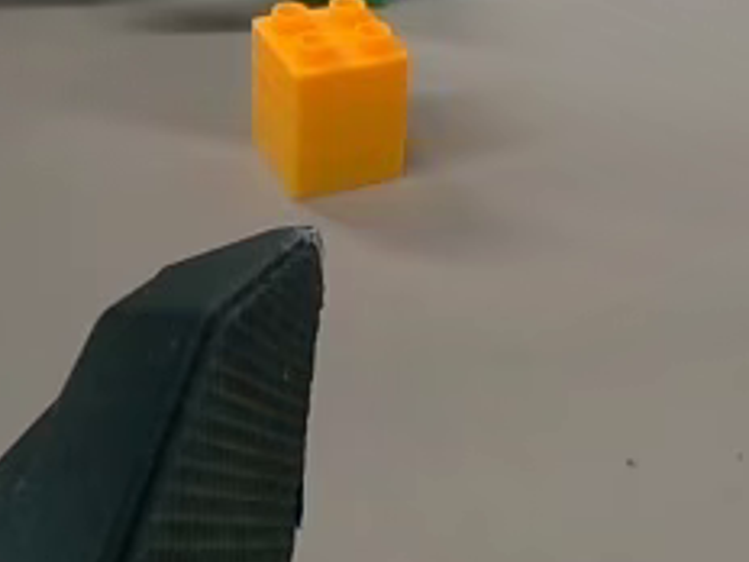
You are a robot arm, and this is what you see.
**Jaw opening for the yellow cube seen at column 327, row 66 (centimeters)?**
about 4.1 centimetres

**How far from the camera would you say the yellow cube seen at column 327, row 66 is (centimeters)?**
about 31.0 centimetres

